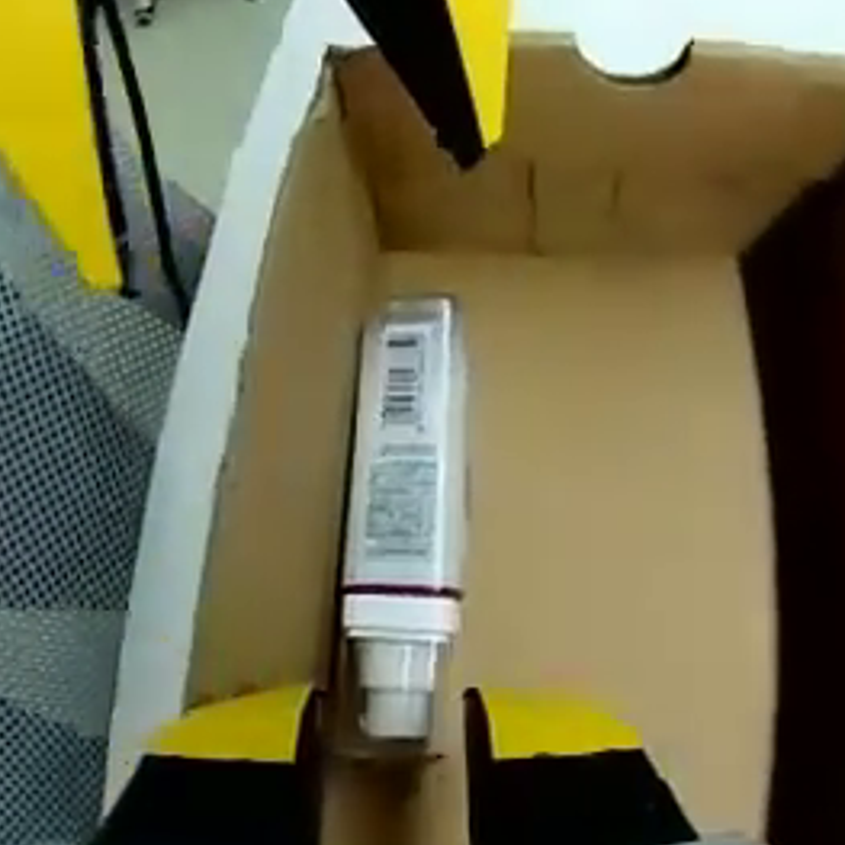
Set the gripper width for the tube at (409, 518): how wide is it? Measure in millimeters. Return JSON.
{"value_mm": 30}

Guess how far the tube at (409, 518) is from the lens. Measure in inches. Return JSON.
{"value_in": 6.3}

